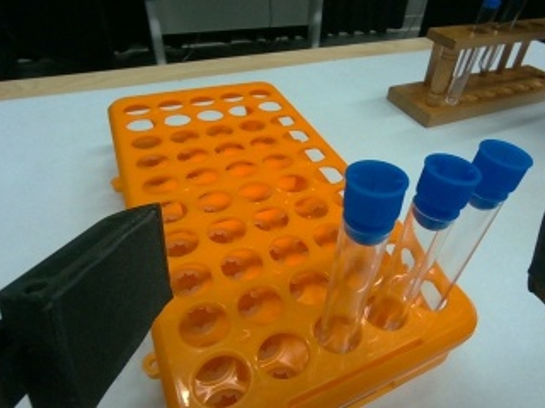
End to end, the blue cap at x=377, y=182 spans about two centimetres.
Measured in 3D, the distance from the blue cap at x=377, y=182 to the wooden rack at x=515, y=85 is forty-three centimetres.
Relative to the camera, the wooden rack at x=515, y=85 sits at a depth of forty-four centimetres.
